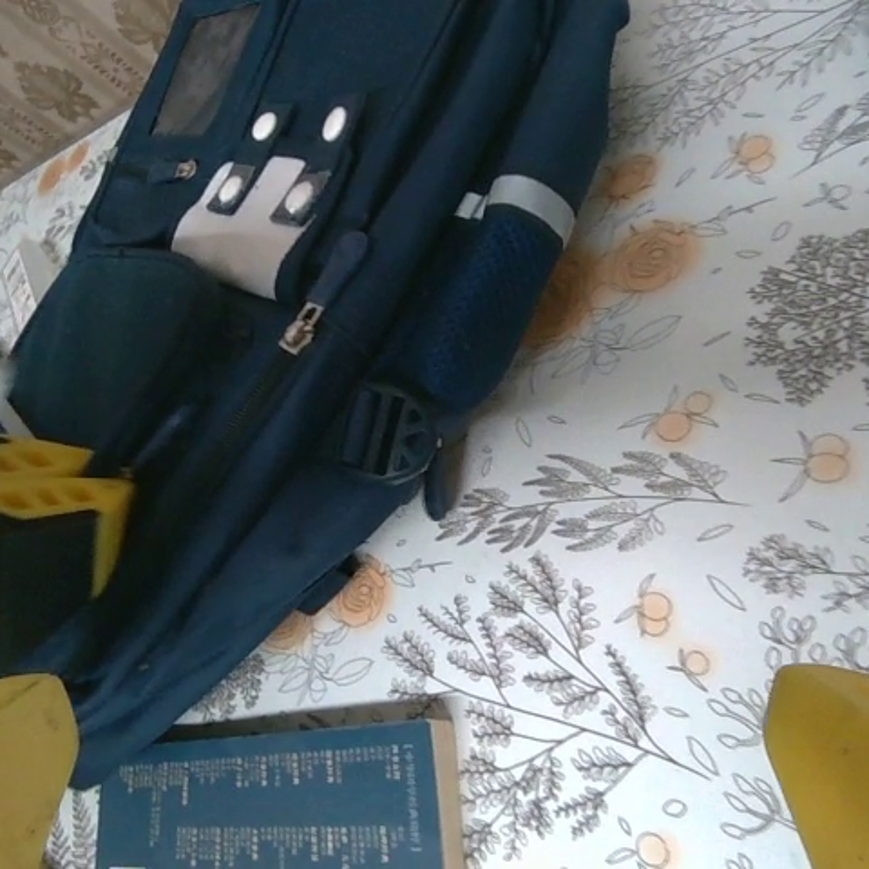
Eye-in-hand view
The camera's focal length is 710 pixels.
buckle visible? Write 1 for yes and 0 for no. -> 1
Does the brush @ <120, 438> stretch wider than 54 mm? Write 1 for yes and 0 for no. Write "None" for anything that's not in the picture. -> None
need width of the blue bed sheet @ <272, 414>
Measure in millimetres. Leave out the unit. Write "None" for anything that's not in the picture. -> None
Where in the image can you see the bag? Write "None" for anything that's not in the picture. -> <281, 417>
